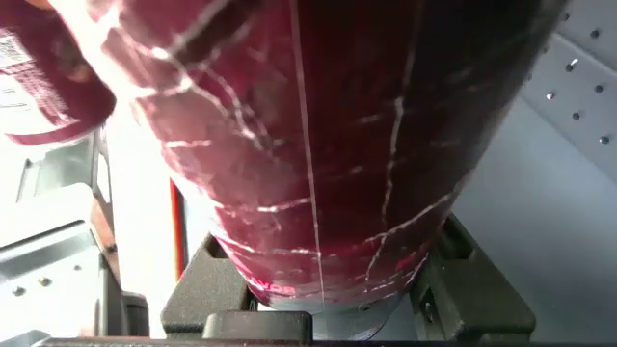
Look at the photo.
Q1. The spot at pixel column 53, row 202 — depth?
A1. approx. 34.7 centimeters

Q2. please estimate depth for the spot at pixel column 57, row 162
A2. approx. 38.6 centimeters

Q3. Does the spot at pixel column 579, row 183 or the spot at pixel column 40, row 245 sit farther from the camera?
A3. the spot at pixel column 40, row 245

Q4. What depth does the camera see the spot at pixel column 124, row 194 at?
A4. approx. 41.2 centimeters

Q5. How far is the spot at pixel column 579, row 183 away from the spot at pixel column 580, row 146?
A5. approx. 3.0 centimeters

